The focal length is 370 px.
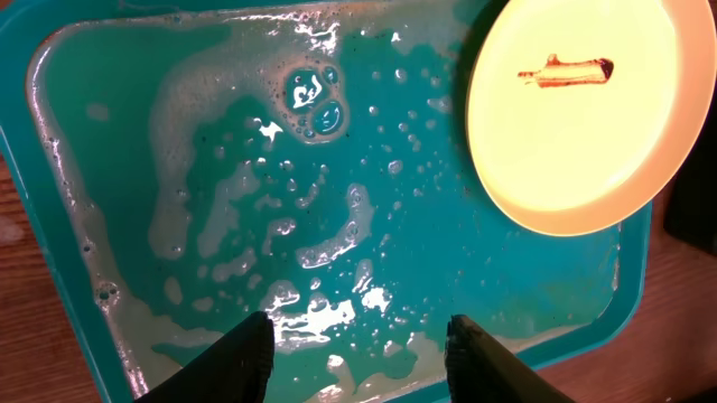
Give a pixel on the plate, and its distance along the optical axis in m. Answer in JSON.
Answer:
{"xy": [583, 112], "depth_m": 0.263}

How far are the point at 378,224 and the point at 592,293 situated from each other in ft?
0.721

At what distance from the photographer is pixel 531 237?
28.5 centimetres

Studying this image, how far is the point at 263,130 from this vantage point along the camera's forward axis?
210 millimetres

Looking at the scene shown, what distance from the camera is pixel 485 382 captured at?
69mm

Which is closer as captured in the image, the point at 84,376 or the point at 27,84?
the point at 27,84

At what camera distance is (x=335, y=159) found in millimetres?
225

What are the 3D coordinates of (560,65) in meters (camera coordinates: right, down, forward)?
(0.138, -0.094, 0.248)

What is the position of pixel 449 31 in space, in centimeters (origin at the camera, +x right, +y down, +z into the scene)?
(5.6, -10.6, 22.6)

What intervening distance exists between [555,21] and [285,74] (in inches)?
7.09

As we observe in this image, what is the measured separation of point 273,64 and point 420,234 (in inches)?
5.70

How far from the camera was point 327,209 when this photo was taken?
23.2 centimetres

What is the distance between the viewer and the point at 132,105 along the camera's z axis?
0.617 feet

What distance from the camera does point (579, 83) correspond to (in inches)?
10.09

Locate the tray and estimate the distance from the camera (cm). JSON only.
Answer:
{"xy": [224, 168], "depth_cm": 20.9}

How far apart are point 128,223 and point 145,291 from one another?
0.139 feet

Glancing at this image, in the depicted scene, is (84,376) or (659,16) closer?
(84,376)

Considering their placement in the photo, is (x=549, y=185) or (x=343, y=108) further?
(x=549, y=185)

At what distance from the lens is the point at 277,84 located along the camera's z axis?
205 mm
